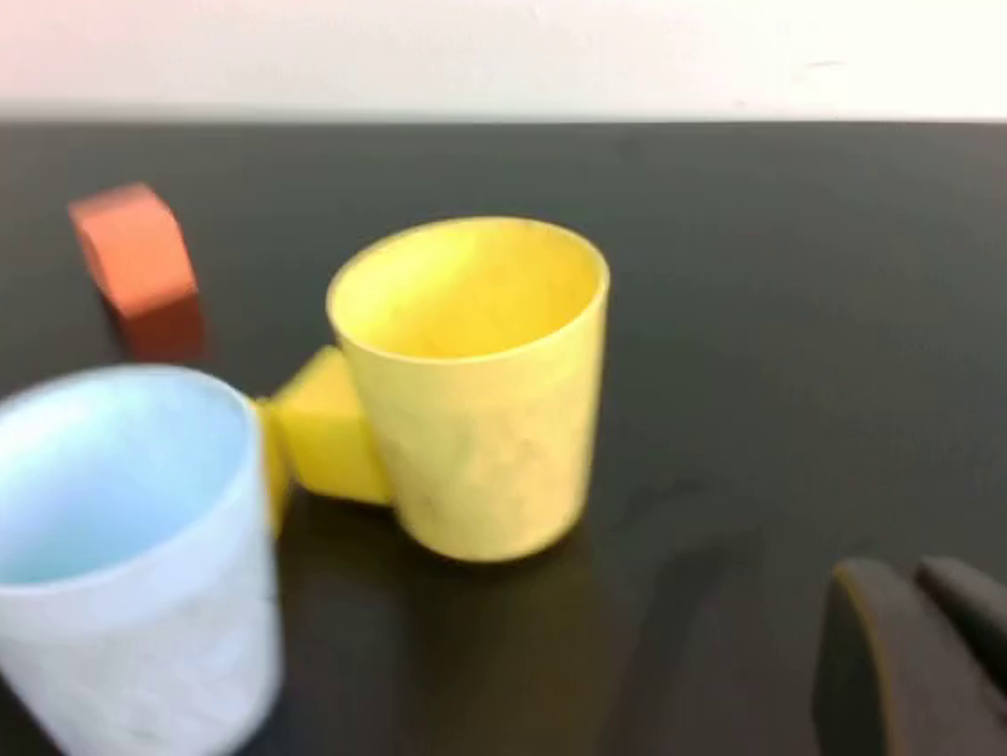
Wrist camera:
- Cropping in from just one edge, from which edge, bottom or top, would the yellow cup at [470, 318] survive longer than the light blue cup at [89, 529]?
1. bottom 2. top
- 1
- Suppose the frame were flipped horizontally; would the yellow cup at [470, 318] then be leftward of the light blue cup at [89, 529]?
1. yes 2. no
- 1
- Taking image rows numbered from the bottom, is the row of the yellow cup at [470, 318] minus the row of the light blue cup at [89, 529] positive or negative?
1. negative 2. positive
- 2
- Suppose the light blue cup at [89, 529] is to be moved into the yellow cup at [470, 318]'s column of the photo. Is the needed shift toward the left?
1. yes 2. no
- 2
